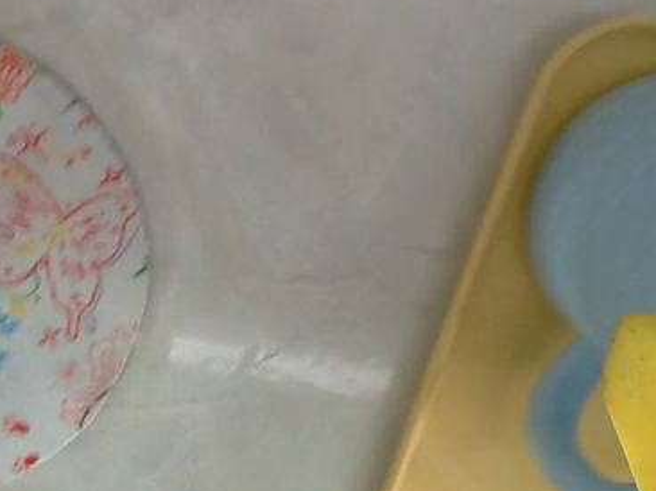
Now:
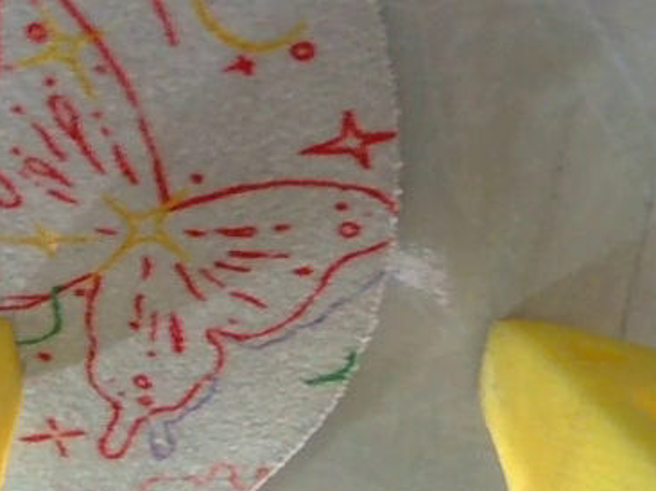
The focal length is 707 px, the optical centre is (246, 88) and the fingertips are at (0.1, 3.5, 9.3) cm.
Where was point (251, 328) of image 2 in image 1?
[105, 257]
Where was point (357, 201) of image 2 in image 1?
[122, 195]
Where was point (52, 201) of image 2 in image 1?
[25, 229]
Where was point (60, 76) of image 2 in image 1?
[16, 184]
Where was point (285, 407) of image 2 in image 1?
[130, 291]
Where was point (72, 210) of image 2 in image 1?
[32, 231]
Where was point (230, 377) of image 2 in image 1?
[105, 283]
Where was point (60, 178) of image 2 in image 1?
[26, 219]
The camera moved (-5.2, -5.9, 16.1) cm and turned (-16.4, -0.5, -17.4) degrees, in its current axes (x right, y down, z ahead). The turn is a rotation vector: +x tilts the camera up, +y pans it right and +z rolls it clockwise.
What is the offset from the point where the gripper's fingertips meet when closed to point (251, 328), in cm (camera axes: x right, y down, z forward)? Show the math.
Match in image 1: (105, 257)
Lens distortion: small
With the camera's turn undone = (105, 257) rotated by (16.4, 0.5, 17.4) degrees = (101, 7)
Shift in y = 7 − 328 = -321 px
Pixels from centre = 7 − 88 = -81 px
Depth = (focal length × move down − pixels from centre × move ahead) / shift = (707 × (-5.9) − (-81) × 16.1) / (-321) = (-4171.3 − (-1304.1)) / (-321) = -2867.2 / (-321) = 8.9 cm
Right of the camera = (x − centre x) × depth / focal length = (251 − 246) × 8.9 / 707 = 0.1 cm
Down from the camera = (y − centre y) × depth / focal length = (328 − 88) × 8.9 / 707 = 3.0 cm
From the fingertips = (right, down, depth) − fingertips = (0.1, 3.0, 8.9) − (0.1, 3.5, 9.3) = (0.0, -0.5, -0.4) cm
Would closing now pinch that exact spot? yes
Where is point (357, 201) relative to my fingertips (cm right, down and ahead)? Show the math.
Match in image 1: (122, 195)
Lens distortion: small
With the camera's turn undone = (122, 195) rotated by (16.4, 0.5, 17.4) degrees = (132, -47)
Shift in y = -47 − 201 = -248 px
Pixels from centre = -47 − 88 = -135 px
Depth = (focal length × move down − pixels from centre × move ahead) / shift = (707 × (-5.9) − (-135) × 16.1) / (-248) = (-4171.3 − (-2173.5)) / (-248) = -1997.8 / (-248) = 8.1 cm
Right of the camera = (x − centre x) × depth / focal length = (357 − 246) × 8.1 / 707 = 1.3 cm
Down from the camera = (y − centre y) × depth / focal length = (201 − 88) × 8.1 / 707 = 1.3 cm
From the fingertips = (right, down, depth) − fingertips = (1.3, 1.3, 8.1) − (0.1, 3.5, 9.3) = (1.2, -2.2, -1.2) cm
Would closing now pinch that exact spot? no
